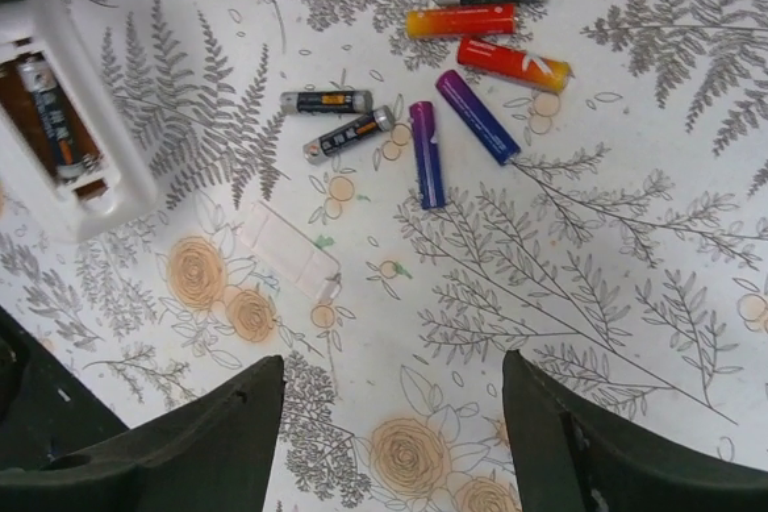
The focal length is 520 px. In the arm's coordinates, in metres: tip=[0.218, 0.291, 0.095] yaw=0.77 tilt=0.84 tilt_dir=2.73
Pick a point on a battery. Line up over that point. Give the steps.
Battery: at (378, 121)
Where the gripper would land: (468, 326)
Error right in the picture: about -0.036 m
Error up in the picture: about 0.086 m
Picture right, in the arm's axes = (cos(yaw), sin(yaw)) = (cos(0.77), sin(0.77)) = (0.718, 0.696)
Picture up, in the arm's axes = (-sin(yaw), cos(yaw)) = (-0.696, 0.718)
Move = error right * picture right + error up * picture up = -0.036 * (0.718, 0.696) + 0.086 * (-0.696, 0.718) = (-0.086, 0.037) m
Goal = tip + move = (0.218, 0.291) + (-0.086, 0.037) = (0.132, 0.328) m
Length of the move = sqrt((-0.086)^2 + 0.037^2) = 0.094 m
Lined up before moving (within 0.02 m)? 0.094 >= 0.02, so no
